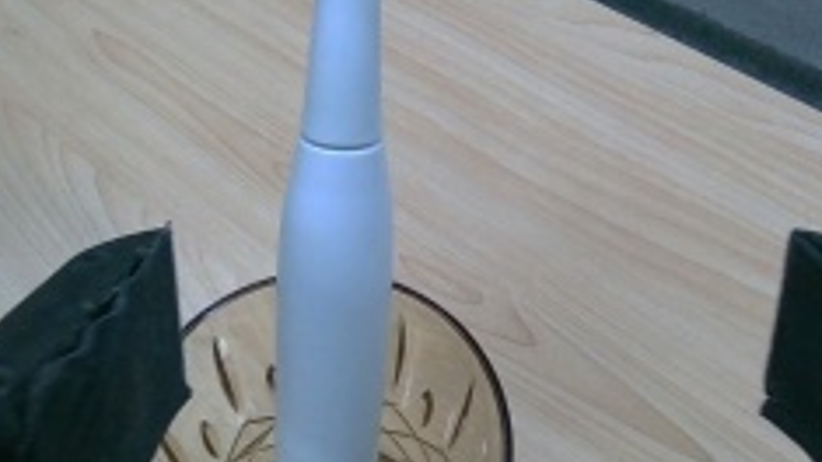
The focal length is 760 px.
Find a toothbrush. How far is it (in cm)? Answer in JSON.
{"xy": [337, 201], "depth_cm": 14.1}
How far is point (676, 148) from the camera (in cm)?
33.7
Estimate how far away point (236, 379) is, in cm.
18.6
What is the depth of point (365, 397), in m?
0.165
